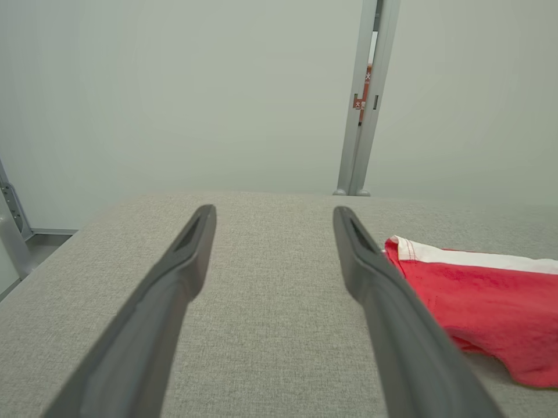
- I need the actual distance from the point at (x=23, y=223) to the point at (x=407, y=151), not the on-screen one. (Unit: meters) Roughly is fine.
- 1.16 m
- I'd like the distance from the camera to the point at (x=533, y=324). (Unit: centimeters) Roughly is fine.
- 21 cm
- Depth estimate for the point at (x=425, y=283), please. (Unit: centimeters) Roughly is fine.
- 28 cm
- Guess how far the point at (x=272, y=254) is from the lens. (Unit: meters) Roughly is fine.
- 0.33 m
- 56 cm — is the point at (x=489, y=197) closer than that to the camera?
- no
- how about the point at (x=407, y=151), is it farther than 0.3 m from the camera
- yes
